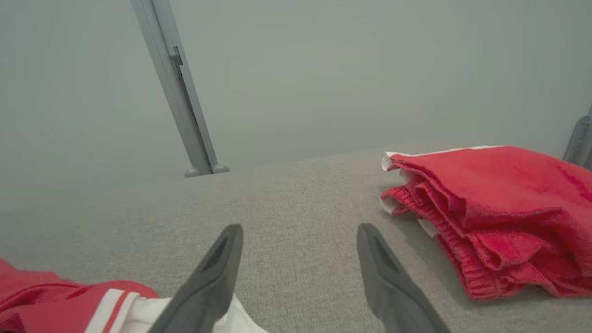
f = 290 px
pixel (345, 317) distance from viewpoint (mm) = 163
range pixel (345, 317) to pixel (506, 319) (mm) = 92
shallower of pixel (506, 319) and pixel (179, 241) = pixel (506, 319)
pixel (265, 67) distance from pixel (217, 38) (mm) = 106
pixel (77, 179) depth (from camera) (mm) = 705
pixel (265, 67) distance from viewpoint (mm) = 634
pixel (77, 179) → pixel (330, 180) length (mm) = 696
